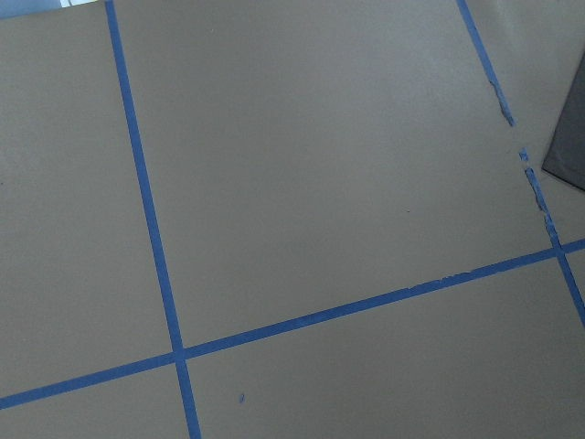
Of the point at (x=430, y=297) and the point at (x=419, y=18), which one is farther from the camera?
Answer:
The point at (x=419, y=18)
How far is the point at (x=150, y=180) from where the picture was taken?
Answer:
44.1 cm
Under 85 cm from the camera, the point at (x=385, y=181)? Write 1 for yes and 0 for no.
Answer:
1
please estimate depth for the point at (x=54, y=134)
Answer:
44.6 cm
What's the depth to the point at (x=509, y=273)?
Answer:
44.2 cm
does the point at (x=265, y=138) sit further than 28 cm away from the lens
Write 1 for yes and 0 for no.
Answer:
1
